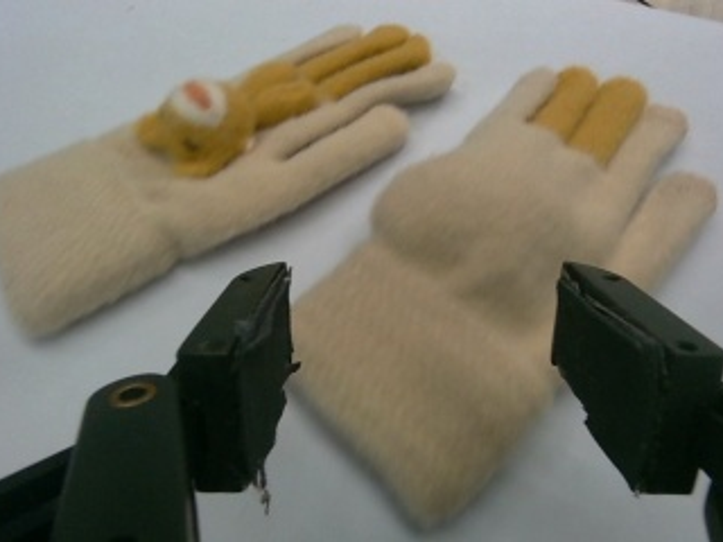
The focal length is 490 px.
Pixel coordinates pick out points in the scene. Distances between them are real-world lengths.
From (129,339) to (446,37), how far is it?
0.21m

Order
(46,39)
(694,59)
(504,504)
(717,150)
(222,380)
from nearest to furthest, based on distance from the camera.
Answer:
(222,380) < (504,504) < (717,150) < (694,59) < (46,39)

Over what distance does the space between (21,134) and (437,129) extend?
0.19 m

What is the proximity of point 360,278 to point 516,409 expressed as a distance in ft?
0.19

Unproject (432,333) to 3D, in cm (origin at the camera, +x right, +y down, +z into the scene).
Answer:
(2.0, 1.8, 13.9)

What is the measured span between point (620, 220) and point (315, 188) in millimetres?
109

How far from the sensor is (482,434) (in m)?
0.13

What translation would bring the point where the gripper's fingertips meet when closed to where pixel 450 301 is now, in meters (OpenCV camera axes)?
(0.013, 0.003, 0.032)

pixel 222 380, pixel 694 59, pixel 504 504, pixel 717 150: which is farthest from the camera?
pixel 694 59

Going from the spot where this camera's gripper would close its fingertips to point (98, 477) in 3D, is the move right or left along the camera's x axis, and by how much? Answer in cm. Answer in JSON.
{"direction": "left", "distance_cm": 4.2}

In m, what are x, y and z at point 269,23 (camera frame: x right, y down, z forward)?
(-0.051, -0.139, 0.276)

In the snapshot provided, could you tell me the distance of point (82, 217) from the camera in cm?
17.4

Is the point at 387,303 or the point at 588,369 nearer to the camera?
the point at 588,369

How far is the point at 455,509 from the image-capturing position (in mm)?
126

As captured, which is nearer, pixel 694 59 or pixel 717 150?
pixel 717 150

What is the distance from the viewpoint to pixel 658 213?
171mm

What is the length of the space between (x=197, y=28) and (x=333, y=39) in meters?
0.09

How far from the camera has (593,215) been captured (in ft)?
0.53

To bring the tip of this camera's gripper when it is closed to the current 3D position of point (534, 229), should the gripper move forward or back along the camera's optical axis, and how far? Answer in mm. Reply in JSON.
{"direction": "forward", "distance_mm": 38}

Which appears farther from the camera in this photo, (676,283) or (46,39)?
(46,39)

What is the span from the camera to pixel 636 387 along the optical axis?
0.235 feet

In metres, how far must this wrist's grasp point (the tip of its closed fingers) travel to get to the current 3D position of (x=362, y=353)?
0.03

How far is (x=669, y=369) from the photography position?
0.216 feet

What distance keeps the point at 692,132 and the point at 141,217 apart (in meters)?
0.23

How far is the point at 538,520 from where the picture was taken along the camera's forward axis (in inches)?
5.15

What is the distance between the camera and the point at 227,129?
18.5cm

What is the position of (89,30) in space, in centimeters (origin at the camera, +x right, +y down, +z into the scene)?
(-15.2, -13.5, 27.9)
